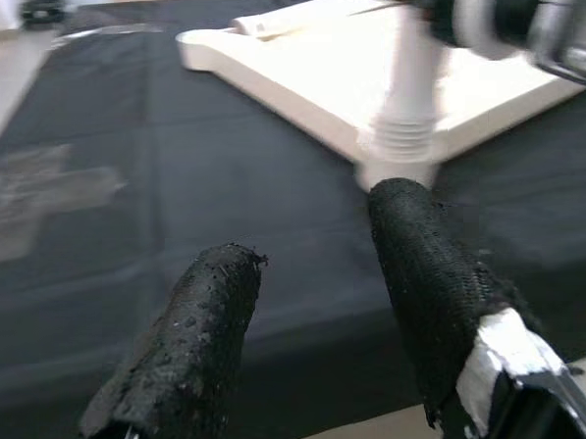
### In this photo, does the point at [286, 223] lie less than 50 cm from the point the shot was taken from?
Yes

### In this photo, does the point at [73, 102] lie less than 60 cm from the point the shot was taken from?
Yes

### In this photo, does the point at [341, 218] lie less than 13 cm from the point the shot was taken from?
No

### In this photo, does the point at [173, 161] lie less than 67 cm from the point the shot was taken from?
Yes

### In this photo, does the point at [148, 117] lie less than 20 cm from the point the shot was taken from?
No

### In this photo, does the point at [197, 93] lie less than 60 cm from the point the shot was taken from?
Yes

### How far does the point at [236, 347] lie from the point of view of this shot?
Around 7.4 cm

